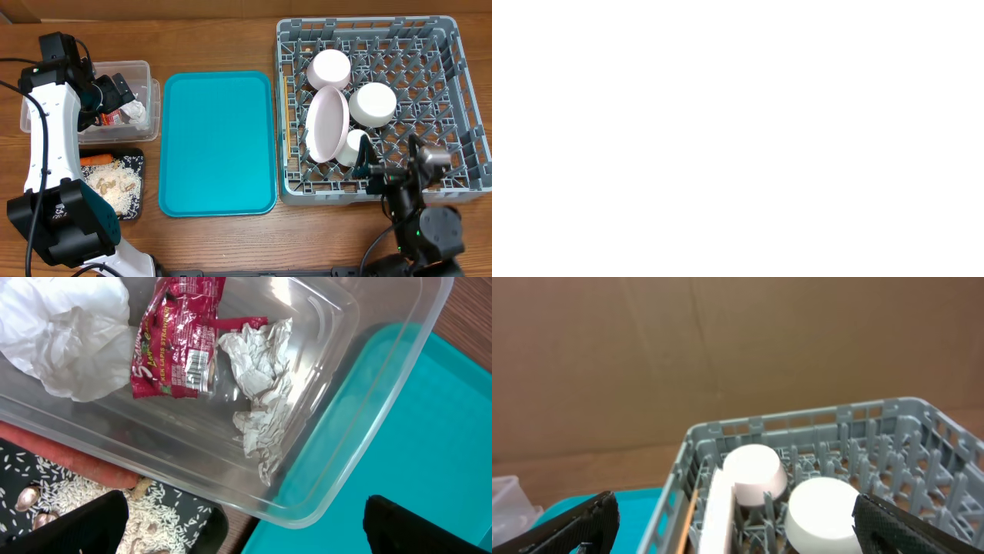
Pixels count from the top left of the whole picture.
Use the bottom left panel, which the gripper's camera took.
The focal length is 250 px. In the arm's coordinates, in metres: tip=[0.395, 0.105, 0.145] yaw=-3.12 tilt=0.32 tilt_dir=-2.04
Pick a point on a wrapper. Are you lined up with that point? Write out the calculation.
Wrapper: at (178, 339)
Where the gripper would land: (222, 425)
Offset right in the image ≈ -0.035 m
Offset up in the image ≈ 0.076 m
Image right, in the arm's axes = (cos(yaw), sin(yaw)) = (cos(-3.12), sin(-3.12)) = (-1.000, -0.022)
Image up, in the arm's axes = (-sin(yaw), cos(yaw)) = (0.022, -1.000)
Move = offset right × image right + offset up × image up = -0.035 × (-1.000, -0.022) + 0.076 × (0.022, -1.000) = (0.037, -0.075) m
Target = tip + move = (0.395, 0.105) + (0.037, -0.075) = (0.432, 0.030) m
Distance to move = √(0.037² + (-0.075)²) = 0.084 m
Lined up (within 0.02 m)? 0.084 ≥ 0.02, so no
